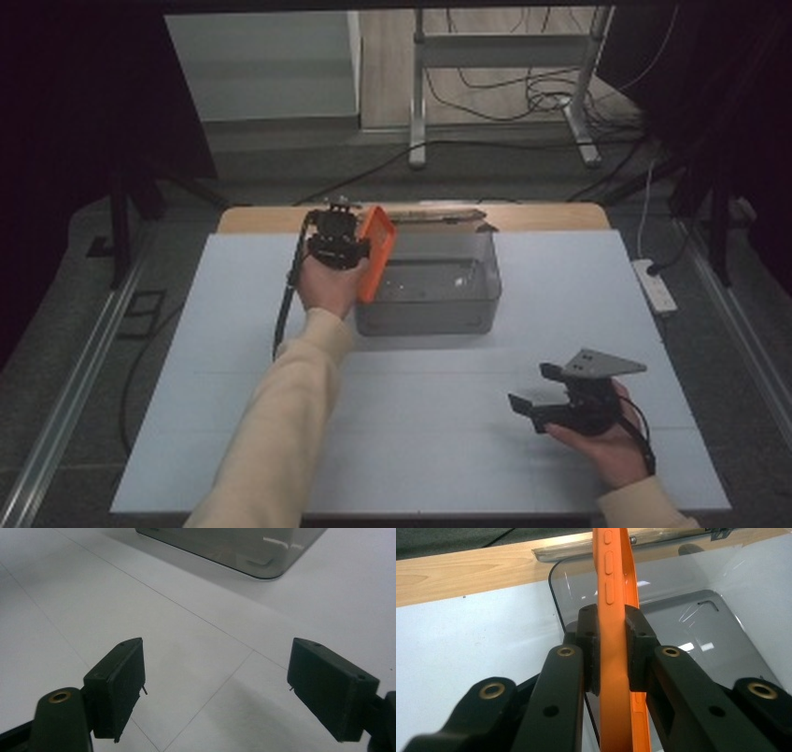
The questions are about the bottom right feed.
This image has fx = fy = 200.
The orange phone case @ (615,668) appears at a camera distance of 9 centimetres.
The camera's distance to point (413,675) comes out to 20 centimetres.
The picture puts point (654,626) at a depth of 25 centimetres.
